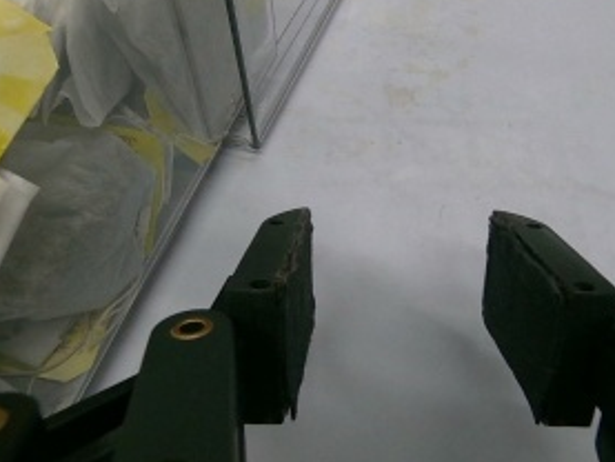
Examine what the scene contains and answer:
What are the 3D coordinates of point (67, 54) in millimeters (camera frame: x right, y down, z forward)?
(-41, -30, 87)

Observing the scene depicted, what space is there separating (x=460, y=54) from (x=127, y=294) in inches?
5.56

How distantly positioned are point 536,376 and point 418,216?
2.68 inches

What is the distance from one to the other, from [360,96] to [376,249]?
0.205 ft

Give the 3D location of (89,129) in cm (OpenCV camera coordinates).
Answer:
(-4.1, -1.9, 9.8)

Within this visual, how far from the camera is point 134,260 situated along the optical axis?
11.8cm

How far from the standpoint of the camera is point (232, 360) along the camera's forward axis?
63 millimetres

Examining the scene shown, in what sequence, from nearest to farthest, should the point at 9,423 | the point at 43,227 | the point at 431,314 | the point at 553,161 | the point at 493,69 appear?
the point at 9,423
the point at 43,227
the point at 431,314
the point at 553,161
the point at 493,69

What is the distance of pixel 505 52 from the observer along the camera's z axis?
6.96 inches

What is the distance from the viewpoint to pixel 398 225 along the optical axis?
0.14 metres

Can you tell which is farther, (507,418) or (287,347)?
(507,418)

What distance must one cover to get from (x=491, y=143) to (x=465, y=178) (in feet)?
0.06

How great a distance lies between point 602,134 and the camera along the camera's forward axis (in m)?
0.15

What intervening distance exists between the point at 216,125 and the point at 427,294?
75 millimetres

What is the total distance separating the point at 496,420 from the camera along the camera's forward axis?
0.341 feet

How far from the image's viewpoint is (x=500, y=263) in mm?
87

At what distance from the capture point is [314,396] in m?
0.11

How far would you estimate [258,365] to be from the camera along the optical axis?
0.07m

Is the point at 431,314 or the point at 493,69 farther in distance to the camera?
the point at 493,69

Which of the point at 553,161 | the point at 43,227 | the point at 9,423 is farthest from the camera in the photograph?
the point at 553,161

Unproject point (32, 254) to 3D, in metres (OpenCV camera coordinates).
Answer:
(-0.049, 0.004, 0.093)

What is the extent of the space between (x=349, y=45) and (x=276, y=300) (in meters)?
0.14

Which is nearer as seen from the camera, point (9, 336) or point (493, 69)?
point (9, 336)
